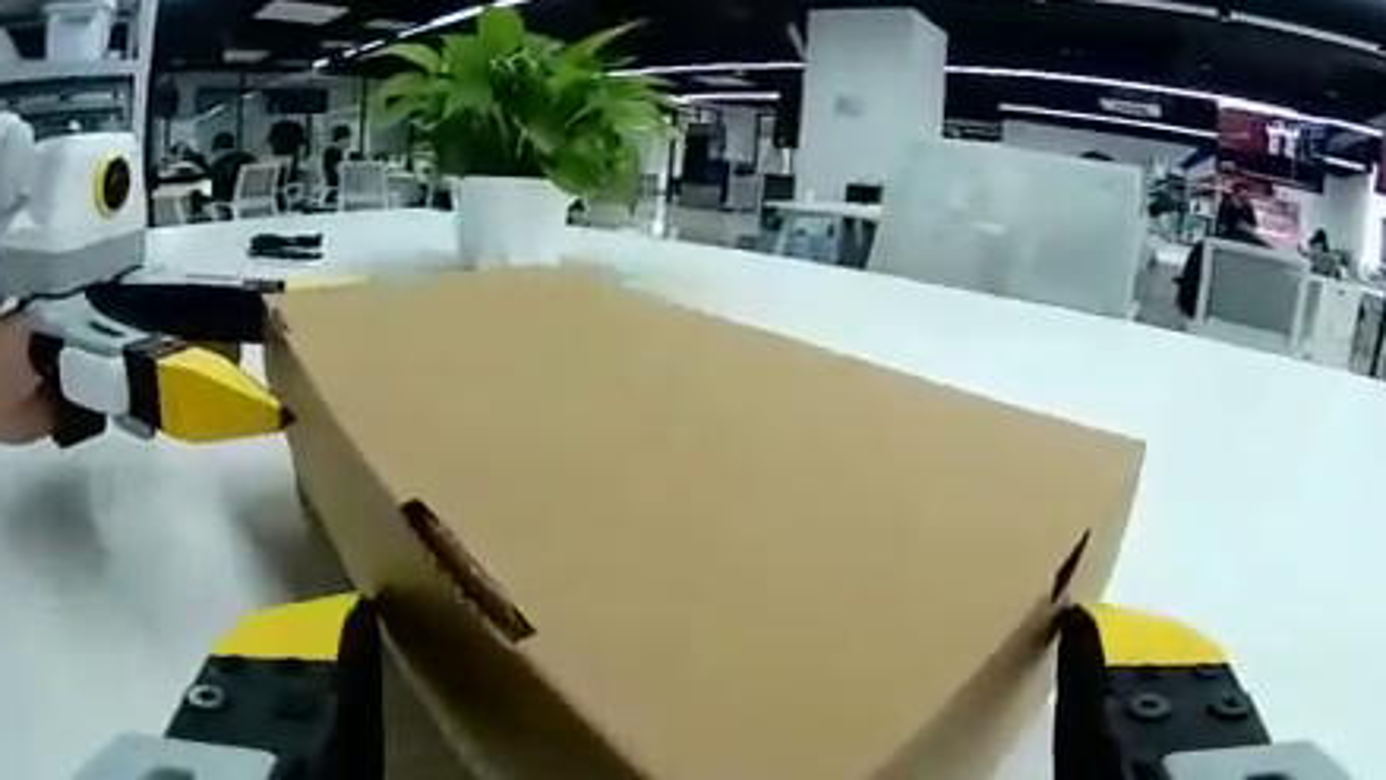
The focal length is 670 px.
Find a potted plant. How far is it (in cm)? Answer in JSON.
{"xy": [519, 112], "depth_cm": 70.7}
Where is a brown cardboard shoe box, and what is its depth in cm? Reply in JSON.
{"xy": [721, 582], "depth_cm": 9.1}
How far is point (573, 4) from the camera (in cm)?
501.2
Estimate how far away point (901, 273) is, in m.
1.091
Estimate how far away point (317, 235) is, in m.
1.049
